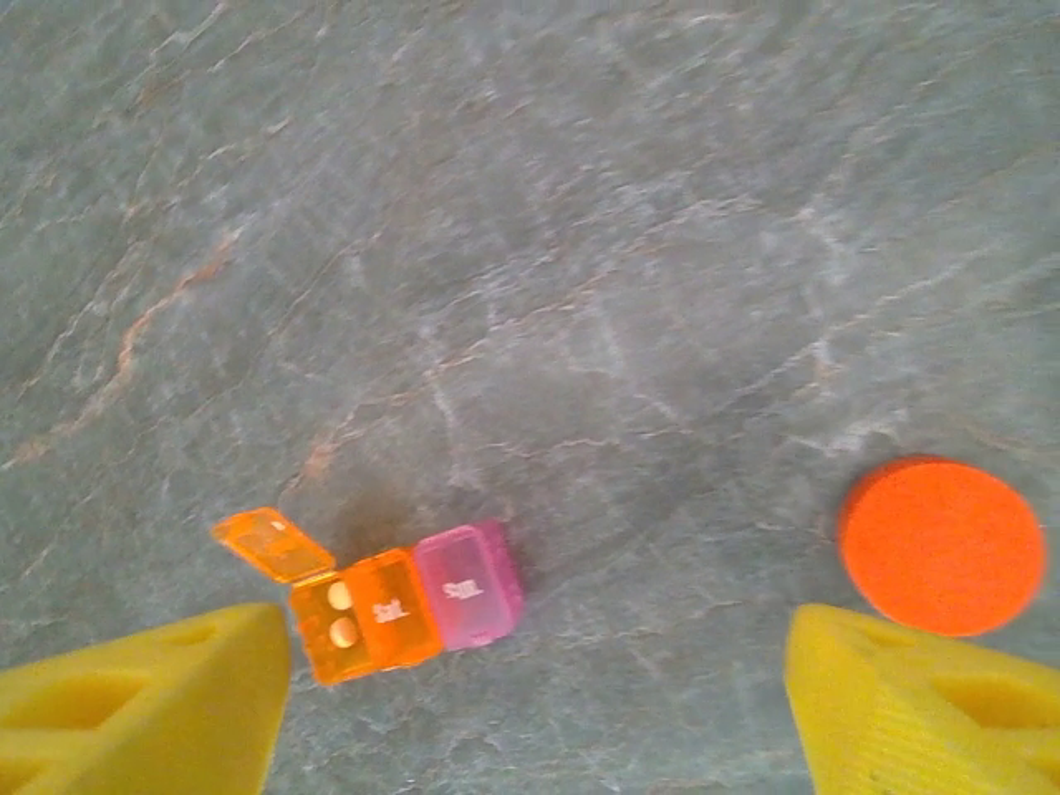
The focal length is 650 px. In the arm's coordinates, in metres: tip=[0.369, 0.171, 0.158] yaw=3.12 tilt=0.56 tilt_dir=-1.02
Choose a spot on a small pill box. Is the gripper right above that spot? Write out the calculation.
Small pill box: pixel (466, 563)
Where the gripper would land: (667, 497)
Gap right in the image ≈ -0.066 m
Gap up in the image ≈ -0.022 m
Image right, in the arm's axes = (cos(yaw), sin(yaw)) = (cos(3.12), sin(3.12)) = (-1.000, 0.022)
Image up, in the arm's axes = (-sin(yaw), cos(yaw)) = (-0.022, -1.000)
Move = gap right * image right + gap up * image up = -0.066 * (-1.000, 0.022) + (-0.022) * (-0.022, -1.000) = (0.066, 0.021) m
Goal = tip + move = (0.369, 0.171) + (0.066, 0.021) = (0.435, 0.192) m
Length of the move = sqrt(0.066^2 + 0.021^2) = 0.069 m
Lined up (within 0.02 m)? 0.069 >= 0.02, so no
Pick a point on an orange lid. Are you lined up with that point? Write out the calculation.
Orange lid: pixel (939, 542)
Where the gripper would land: (667, 497)
Gap right in the image ≈ 0.080 m
Gap up in the image ≈ -0.007 m
Image right, in the arm's axes = (cos(yaw), sin(yaw)) = (cos(3.12), sin(3.12)) = (-1.000, 0.022)
Image up, in the arm's axes = (-sin(yaw), cos(yaw)) = (-0.022, -1.000)
Move = gap right * image right + gap up * image up = 0.080 * (-1.000, 0.022) + (-0.007) * (-0.022, -1.000) = (-0.080, 0.009) m
Goal = tip + move = (0.369, 0.171) + (-0.080, 0.009) = (0.289, 0.180) m
Length of the move = sqrt((-0.080)^2 + 0.009^2) = 0.081 m
Lined up (within 0.02 m)? 0.081 >= 0.02, so no
